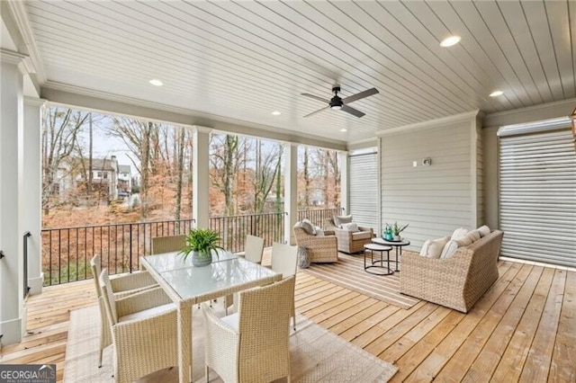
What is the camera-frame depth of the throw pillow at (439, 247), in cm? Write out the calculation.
Edges: (444, 237), (432, 258)
Actual size parallel to the image plane ≈ 32.6 cm
Size in the image = √((444 − 432)² + (258 − 237)²) = 24 px
Focal length ≈ 250 px
Distance from the camera = focal length × actual size / size in the image = 250 × 32.6 / 24 = 339.6 cm
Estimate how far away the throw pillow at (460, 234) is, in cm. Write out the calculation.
Edges: (450, 235), (468, 231)
Actual size parallel to the image plane ≈ 28.4 cm
Size in the image = √((468 − 450)² + (235 − 231)²) = 18 px
Distance from the camera = focal length × actual size / size in the image = 250 × 28.4 / 18 = 394.4 cm
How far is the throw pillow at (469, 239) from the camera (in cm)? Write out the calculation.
Edges: (457, 245), (479, 232)
Actual size parallel to the image plane ≈ 33.1 cm
Size in the image = √((479 − 457)² + (245 − 232)²) = 26 px
Distance from the camera = focal length × actual size / size in the image = 250 × 33.1 / 26 = 318.3 cm
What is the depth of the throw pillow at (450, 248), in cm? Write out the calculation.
Edges: (455, 240), (441, 259)
Actual size parallel to the image plane ≈ 29.6 cm
Size in the image = √((455 − 441)² + (259 − 240)²) = 24 px
Distance from the camera = focal length × actual size / size in the image = 250 × 29.6 / 24 = 308.3 cm
